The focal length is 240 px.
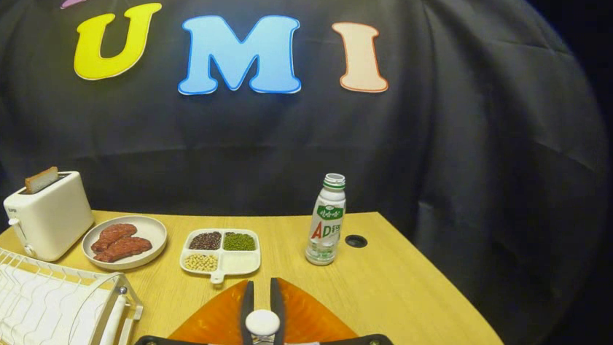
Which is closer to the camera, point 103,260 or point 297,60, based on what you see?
point 103,260

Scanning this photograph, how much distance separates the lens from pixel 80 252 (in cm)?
32.2

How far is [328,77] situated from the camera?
0.698m

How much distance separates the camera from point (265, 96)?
2.198 feet

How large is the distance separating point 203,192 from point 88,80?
0.611 metres

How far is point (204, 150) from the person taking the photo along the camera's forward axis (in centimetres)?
66.2

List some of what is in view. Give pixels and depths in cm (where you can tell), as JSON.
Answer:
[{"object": "white wire dish rack", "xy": [40, 314]}, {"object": "round dish", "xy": [125, 242], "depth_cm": 38.8}, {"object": "white toaster", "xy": [49, 216]}, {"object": "plastic bottle", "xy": [324, 219], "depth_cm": 41.4}, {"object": "spoon", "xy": [262, 335]}, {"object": "white divided tray", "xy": [220, 252], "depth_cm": 42.6}]

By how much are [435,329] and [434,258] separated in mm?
591

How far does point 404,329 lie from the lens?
10.70 inches

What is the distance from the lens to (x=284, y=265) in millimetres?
442

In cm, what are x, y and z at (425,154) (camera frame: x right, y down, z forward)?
(45.2, -8.1, 82.5)

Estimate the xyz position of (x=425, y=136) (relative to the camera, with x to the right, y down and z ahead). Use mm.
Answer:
(450, -160, 811)

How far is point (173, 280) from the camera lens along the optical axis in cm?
33.8

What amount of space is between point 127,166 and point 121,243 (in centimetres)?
33.7

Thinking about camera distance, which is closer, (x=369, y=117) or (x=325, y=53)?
(x=325, y=53)

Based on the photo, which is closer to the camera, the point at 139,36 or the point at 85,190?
the point at 139,36

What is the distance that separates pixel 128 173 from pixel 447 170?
3.534 ft

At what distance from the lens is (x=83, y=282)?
231mm
